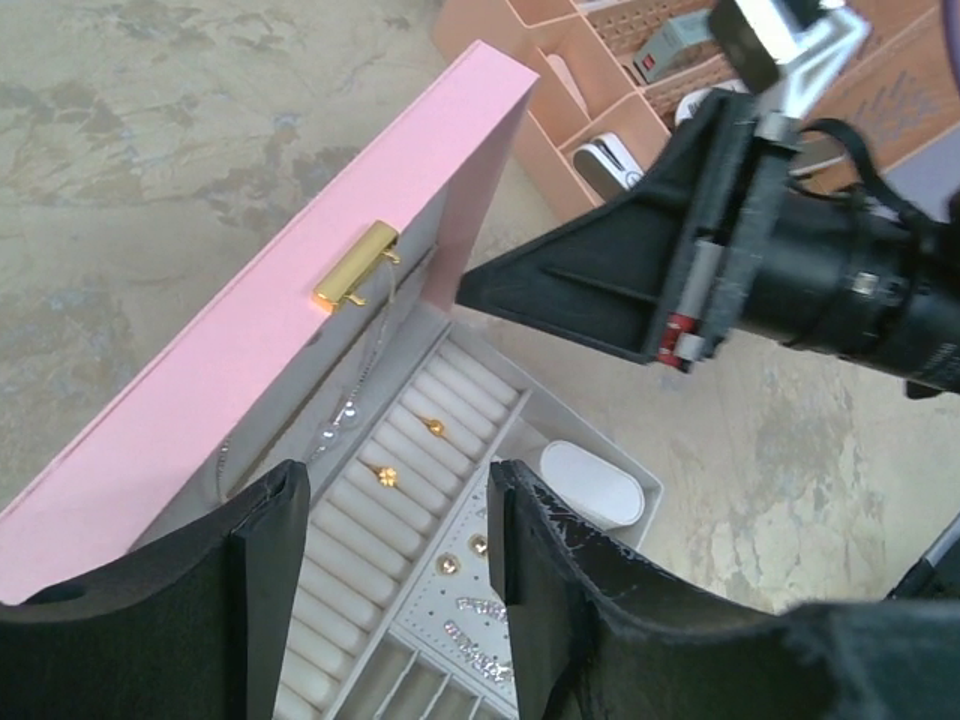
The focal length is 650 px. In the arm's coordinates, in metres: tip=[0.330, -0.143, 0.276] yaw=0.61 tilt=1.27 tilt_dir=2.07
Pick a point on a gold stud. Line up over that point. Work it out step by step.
Gold stud: pixel (389, 476)
Where the gripper would land: (276, 581)
Gap right in the picture ≈ 0.048 m
Gap up in the picture ≈ 0.049 m
Picture right, in the arm's axes = (cos(yaw), sin(yaw)) = (cos(0.61), sin(0.61)) = (0.820, 0.573)
Picture up, in the arm's axes = (-sin(yaw), cos(yaw)) = (-0.573, 0.820)
Move = gap right · picture right + gap up · picture up = 0.048 · (0.820, 0.573) + 0.049 · (-0.573, 0.820) = (0.011, 0.068) m
Target = tip + move = (0.330, -0.143) + (0.011, 0.068) = (0.341, -0.075) m
Length of the move = √(0.011² + 0.068²) = 0.069 m
Already lined up (within 0.02 m)? 0.069 ≥ 0.02, so no
